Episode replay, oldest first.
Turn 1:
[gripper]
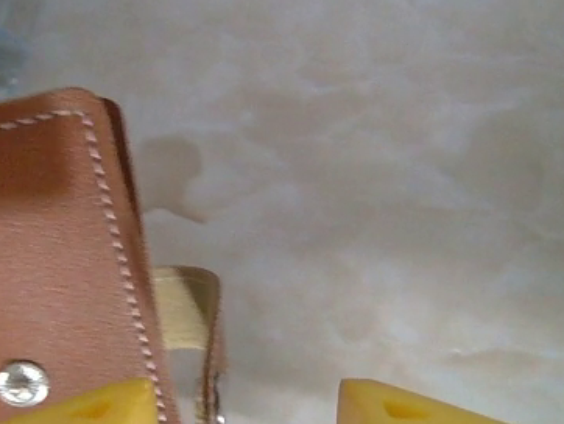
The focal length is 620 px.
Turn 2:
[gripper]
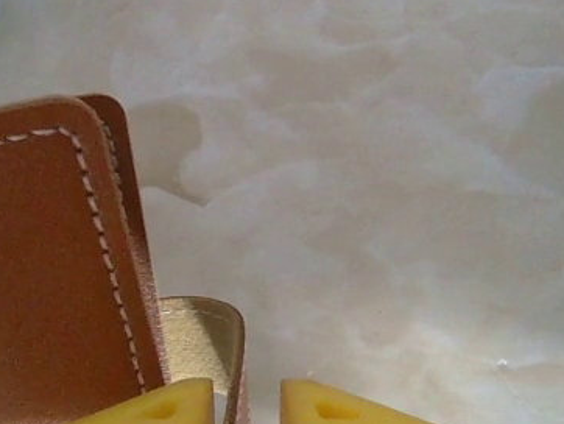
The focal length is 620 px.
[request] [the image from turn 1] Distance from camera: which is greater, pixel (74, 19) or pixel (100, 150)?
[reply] pixel (74, 19)
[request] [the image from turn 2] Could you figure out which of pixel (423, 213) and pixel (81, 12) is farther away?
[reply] My answer is pixel (81, 12).
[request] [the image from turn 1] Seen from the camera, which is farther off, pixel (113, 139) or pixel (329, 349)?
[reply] My answer is pixel (329, 349).
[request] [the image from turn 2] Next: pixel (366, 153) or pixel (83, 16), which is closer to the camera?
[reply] Should be pixel (366, 153).
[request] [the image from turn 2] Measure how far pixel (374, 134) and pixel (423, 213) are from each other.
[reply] My estimate is 0.022 m.
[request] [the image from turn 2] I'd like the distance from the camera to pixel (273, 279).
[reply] It's 0.157 m away.
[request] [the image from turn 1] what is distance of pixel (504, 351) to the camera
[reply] About 0.161 m from the camera.
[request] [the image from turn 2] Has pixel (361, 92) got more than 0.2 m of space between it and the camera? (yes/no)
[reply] No
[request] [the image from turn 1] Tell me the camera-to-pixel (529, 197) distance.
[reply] Close to 0.161 m.
